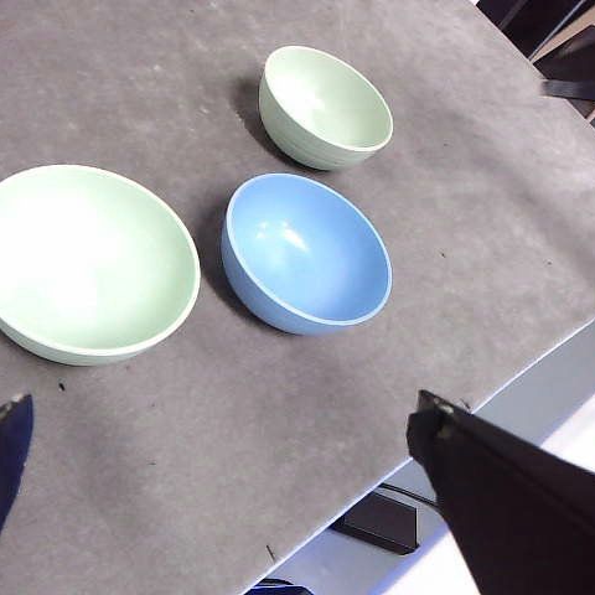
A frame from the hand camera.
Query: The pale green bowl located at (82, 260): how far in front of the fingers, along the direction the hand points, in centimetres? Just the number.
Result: 25.3
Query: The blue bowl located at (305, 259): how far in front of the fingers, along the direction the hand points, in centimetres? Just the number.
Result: 33.2
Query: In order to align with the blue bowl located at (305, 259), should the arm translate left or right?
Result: right
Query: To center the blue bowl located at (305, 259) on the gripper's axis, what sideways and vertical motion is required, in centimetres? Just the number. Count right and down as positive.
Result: [6.7, 6.1]
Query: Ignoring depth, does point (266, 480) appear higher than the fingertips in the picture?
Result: No
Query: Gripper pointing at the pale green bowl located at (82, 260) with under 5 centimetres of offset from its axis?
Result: No
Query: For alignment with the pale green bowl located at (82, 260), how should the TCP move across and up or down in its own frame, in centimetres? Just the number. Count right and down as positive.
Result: [-9.7, 3.8]
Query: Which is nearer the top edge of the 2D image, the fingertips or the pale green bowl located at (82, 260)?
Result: The pale green bowl located at (82, 260)
